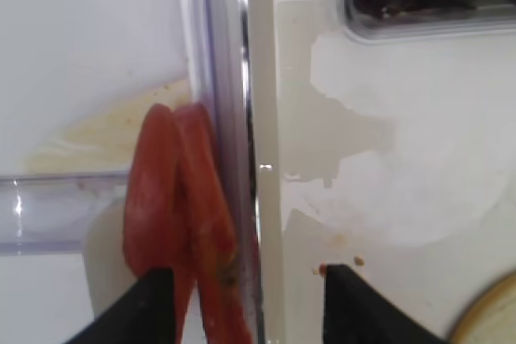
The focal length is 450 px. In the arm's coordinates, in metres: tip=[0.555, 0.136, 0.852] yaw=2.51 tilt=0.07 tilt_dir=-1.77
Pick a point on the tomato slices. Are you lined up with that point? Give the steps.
Tomato slices: at (191, 272)
Spot straight below the gripper: (252, 210)
Offset right in the picture ≈ -0.020 m
Offset up in the picture ≈ -0.008 m
Picture right, in the arm's axes = (cos(yaw), sin(yaw)) = (cos(2.51), sin(2.51)) = (-0.807, 0.590)
Picture up, in the arm's axes = (-sin(yaw), cos(yaw)) = (-0.590, -0.807)
Move = offset right · picture right + offset up · picture up = -0.020 · (-0.807, 0.590) + (-0.008) · (-0.590, -0.807) = (0.021, -0.005) m
New position = tip + move = (0.555, 0.136) + (0.021, -0.005) = (0.576, 0.131) m
Distance to move = √(0.021² + (-0.005)²) = 0.022 m
Lined up (within 0.02 m)? 0.022 ≥ 0.02, so no
